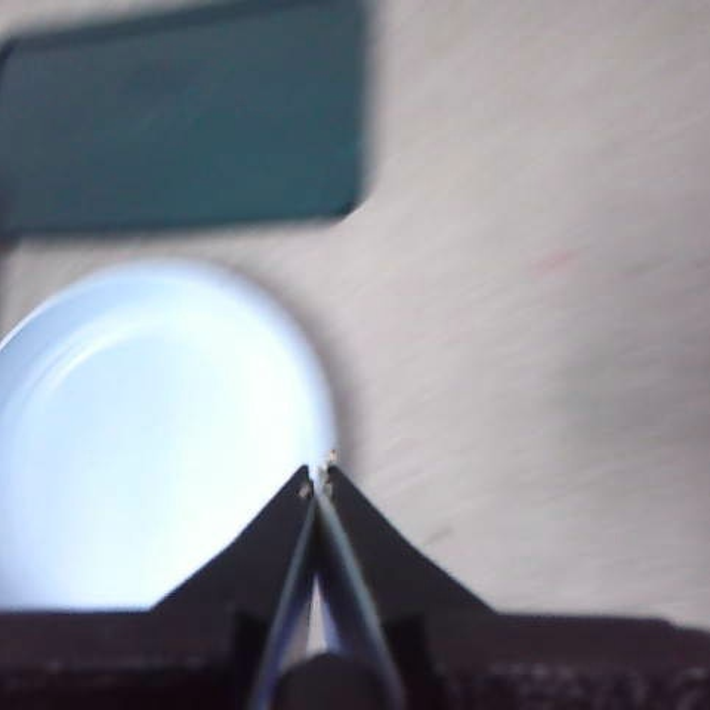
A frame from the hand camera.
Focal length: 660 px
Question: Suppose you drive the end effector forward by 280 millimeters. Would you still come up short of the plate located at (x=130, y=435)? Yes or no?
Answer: no

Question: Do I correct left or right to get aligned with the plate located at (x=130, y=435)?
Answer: left

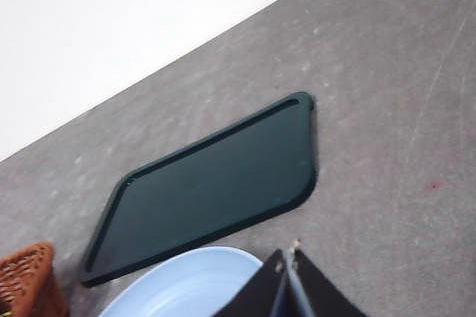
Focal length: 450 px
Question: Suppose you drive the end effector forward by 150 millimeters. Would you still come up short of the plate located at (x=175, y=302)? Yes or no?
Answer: yes

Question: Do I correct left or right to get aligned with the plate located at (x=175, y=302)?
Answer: left

